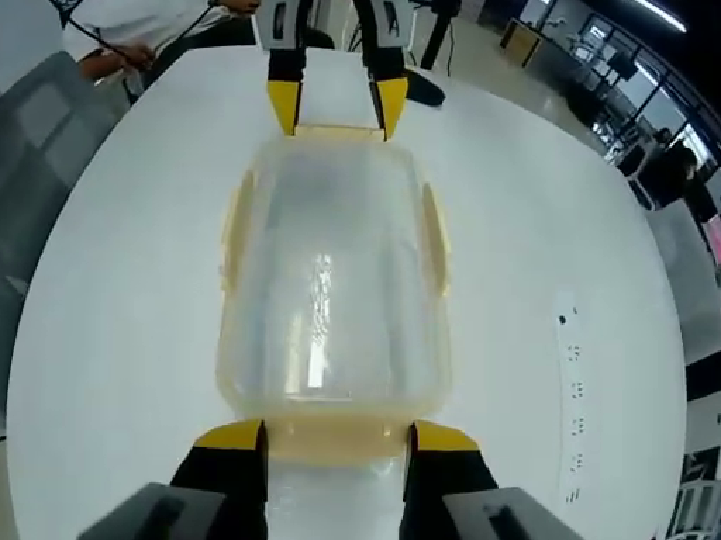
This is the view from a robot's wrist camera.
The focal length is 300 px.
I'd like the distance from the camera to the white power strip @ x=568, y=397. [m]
0.242
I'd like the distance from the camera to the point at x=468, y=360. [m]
0.236
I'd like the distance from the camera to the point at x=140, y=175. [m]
0.247
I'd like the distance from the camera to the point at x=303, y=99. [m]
0.352
